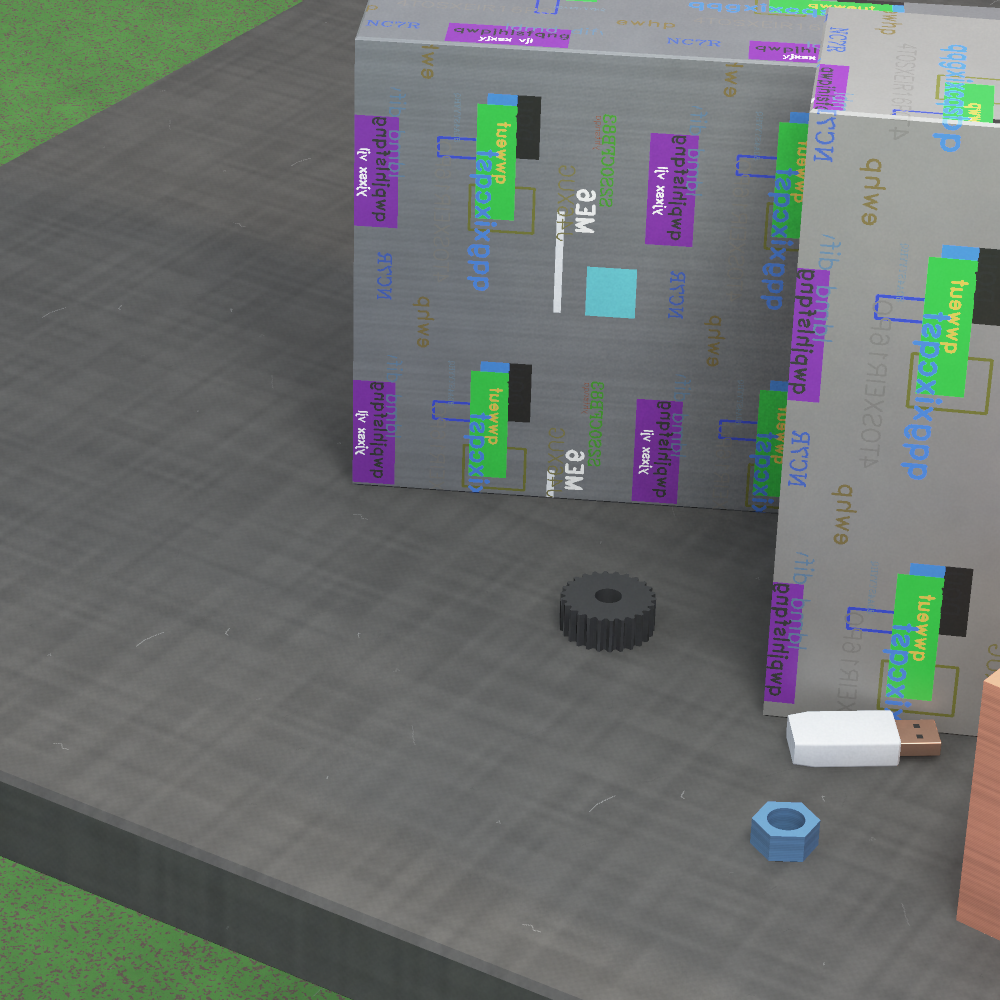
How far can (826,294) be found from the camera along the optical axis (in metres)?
0.909

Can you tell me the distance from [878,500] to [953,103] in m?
0.115

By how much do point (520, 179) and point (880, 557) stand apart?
0.172 meters

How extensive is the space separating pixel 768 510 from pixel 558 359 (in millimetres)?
84

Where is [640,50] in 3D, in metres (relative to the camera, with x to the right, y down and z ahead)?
(0.042, -0.133, 1.008)

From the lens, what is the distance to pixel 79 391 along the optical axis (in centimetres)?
113.8

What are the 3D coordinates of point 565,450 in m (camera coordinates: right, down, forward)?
(0.021, -0.016, 1.074)

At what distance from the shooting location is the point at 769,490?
1074 millimetres

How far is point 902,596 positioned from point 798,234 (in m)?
0.134

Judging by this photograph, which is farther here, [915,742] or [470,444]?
[470,444]

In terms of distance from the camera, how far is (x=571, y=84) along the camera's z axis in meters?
1.012

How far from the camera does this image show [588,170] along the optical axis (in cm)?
102.6

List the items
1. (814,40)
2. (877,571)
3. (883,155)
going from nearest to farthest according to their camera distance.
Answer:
(883,155), (877,571), (814,40)

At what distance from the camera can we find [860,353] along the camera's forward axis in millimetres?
916

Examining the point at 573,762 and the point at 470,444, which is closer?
the point at 573,762

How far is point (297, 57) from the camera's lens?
4.566ft

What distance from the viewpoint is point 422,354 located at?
1062mm
